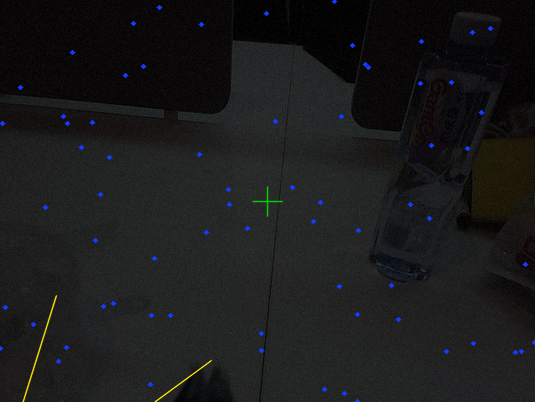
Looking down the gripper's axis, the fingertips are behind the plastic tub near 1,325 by 14.9 cm.
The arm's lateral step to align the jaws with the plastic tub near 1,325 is 17.0 cm left.
